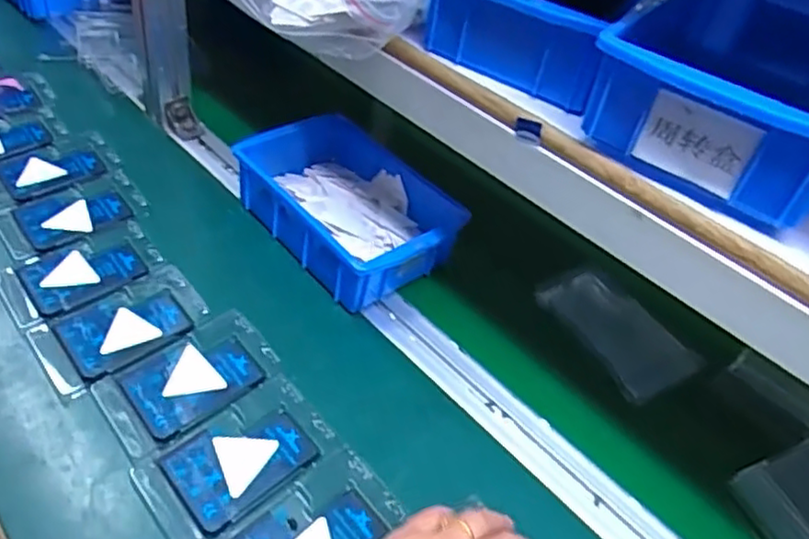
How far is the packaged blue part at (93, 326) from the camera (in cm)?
53.8
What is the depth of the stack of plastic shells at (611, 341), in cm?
58.8
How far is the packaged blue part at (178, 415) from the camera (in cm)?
50.3
